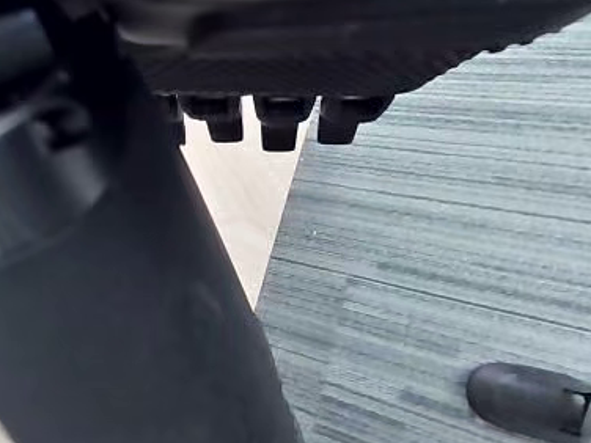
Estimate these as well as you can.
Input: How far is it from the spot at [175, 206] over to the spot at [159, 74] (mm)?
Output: 21 mm.
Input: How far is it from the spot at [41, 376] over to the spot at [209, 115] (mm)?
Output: 77 mm.
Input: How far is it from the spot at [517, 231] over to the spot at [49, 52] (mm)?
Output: 617 mm.
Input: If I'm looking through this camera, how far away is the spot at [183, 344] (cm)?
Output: 6.8 cm.
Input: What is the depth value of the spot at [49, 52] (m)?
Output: 0.049 m.
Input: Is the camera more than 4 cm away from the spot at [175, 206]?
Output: Yes.
